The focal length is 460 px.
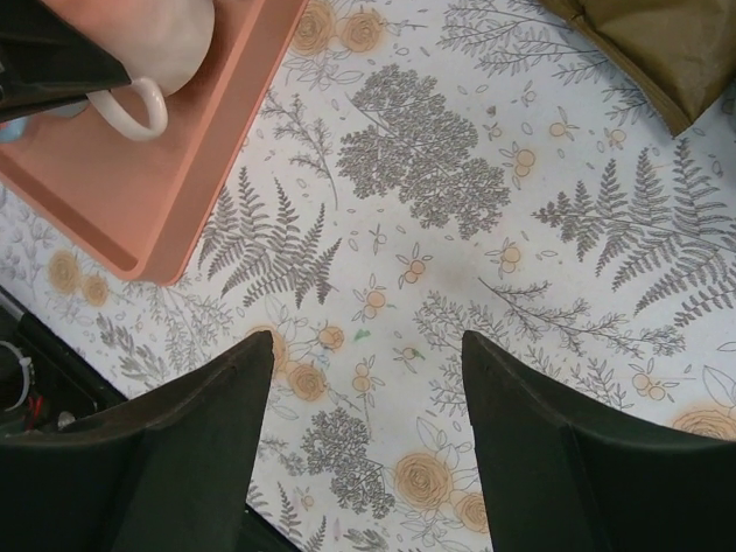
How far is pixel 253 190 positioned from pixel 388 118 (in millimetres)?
114

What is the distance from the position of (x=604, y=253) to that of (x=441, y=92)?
143mm

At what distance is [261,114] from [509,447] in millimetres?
308

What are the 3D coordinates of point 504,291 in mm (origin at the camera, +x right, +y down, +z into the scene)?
(86, 10, 289)

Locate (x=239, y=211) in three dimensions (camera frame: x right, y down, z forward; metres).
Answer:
(-0.098, -0.049, 0.350)

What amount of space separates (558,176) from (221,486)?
0.254 metres

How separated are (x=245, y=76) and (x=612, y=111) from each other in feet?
0.775

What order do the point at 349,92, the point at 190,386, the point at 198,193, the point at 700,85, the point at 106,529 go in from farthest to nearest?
the point at 198,193, the point at 349,92, the point at 700,85, the point at 190,386, the point at 106,529

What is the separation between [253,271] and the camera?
13.70 inches

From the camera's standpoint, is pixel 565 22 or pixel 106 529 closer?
pixel 106 529

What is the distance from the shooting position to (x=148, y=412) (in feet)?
0.270

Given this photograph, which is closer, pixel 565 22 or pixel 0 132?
pixel 565 22

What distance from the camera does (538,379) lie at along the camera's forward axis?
3.97 inches

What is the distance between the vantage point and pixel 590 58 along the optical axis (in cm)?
26.8

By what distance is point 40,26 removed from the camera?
0.724ft

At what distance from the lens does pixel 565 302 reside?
0.278 metres

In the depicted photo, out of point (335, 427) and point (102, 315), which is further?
point (102, 315)

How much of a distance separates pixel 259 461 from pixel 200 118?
26.4 cm

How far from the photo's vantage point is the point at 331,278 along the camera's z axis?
327mm

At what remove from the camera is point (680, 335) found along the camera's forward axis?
25.9cm

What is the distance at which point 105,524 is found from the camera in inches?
2.39

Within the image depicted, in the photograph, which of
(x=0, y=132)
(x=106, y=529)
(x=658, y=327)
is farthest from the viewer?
(x=0, y=132)

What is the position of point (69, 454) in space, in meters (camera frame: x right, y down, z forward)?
(-0.033, 0.020, 0.051)
